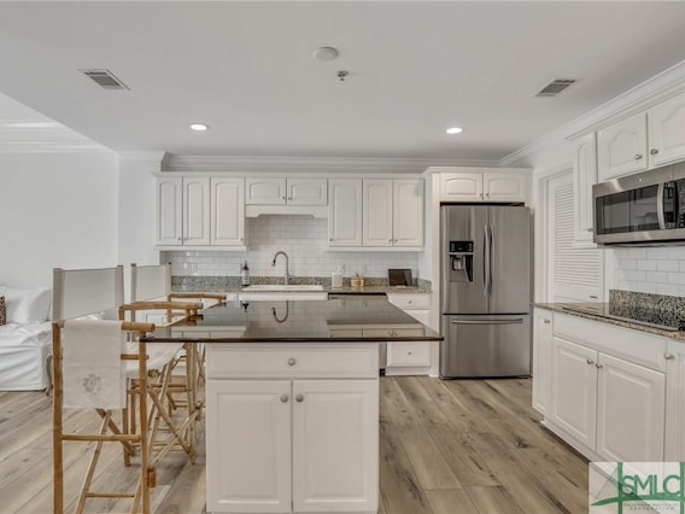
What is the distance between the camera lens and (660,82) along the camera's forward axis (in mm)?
2681

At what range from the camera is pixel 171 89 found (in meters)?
2.77

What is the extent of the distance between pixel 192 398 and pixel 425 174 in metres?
3.29

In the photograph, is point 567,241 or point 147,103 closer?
point 147,103

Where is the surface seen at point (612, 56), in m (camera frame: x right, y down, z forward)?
(1.56, -1.17, 2.37)

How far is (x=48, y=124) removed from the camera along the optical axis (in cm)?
449

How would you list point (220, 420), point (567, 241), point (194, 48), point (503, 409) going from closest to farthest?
point (220, 420)
point (194, 48)
point (503, 409)
point (567, 241)

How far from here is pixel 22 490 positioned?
206 centimetres

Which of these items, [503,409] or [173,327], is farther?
[503,409]

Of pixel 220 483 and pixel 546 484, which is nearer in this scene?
pixel 220 483

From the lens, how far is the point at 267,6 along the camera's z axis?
1836 mm

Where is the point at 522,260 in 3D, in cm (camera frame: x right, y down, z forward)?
(187, 3, 421)

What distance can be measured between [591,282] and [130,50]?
390 centimetres

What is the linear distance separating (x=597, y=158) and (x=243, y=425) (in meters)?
2.74

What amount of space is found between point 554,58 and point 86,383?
9.86ft

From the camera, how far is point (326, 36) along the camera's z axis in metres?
2.09

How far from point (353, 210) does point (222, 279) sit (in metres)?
1.81

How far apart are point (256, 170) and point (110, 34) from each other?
2.74 meters

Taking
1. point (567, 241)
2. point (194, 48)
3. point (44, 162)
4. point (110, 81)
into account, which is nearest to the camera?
point (194, 48)

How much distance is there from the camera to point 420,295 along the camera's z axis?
14.0 ft

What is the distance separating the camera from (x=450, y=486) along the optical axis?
2.18 meters

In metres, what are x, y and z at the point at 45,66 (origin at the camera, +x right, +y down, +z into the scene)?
(-1.85, -1.18, 2.39)

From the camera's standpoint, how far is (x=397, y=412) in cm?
324
